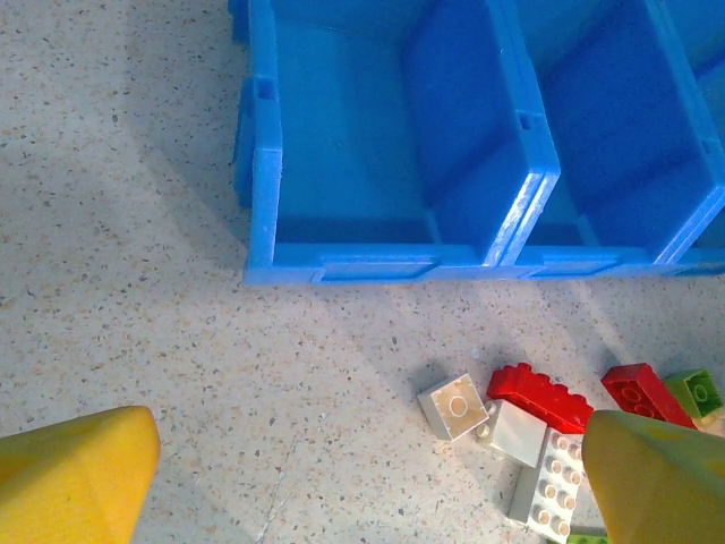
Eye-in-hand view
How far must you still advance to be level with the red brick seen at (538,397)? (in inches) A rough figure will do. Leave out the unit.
6
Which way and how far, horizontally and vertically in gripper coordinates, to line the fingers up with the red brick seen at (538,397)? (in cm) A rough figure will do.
right: 11, down: 13
